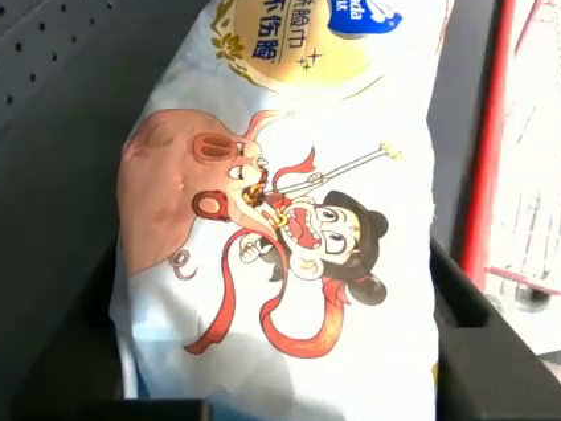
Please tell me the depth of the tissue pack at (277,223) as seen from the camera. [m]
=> 0.081 meters
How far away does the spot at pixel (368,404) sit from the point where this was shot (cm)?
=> 6.7 centimeters
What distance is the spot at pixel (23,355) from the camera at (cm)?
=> 20.2 centimeters
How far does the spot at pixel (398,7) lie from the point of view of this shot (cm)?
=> 11.1 centimeters
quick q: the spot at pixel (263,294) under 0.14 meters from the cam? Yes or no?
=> yes
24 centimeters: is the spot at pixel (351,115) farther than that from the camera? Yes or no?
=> no
